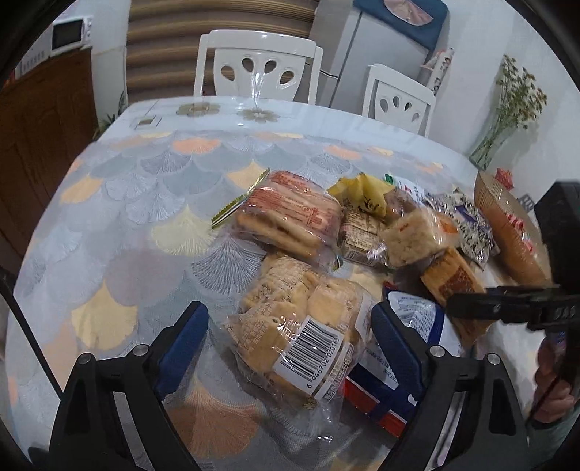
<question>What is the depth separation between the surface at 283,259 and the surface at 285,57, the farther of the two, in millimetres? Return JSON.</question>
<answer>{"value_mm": 375}</answer>
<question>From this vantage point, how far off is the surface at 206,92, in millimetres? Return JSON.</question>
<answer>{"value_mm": 523}</answer>
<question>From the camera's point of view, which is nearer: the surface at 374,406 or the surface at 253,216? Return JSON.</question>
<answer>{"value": "surface at 374,406"}</answer>
